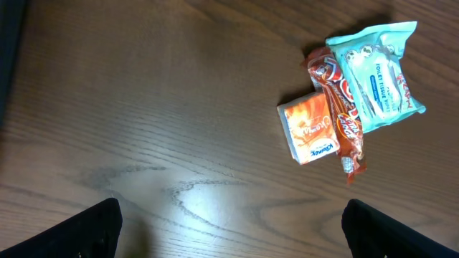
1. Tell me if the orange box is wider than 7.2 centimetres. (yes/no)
No
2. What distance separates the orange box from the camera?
25.9 centimetres
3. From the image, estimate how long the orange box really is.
7.4 centimetres
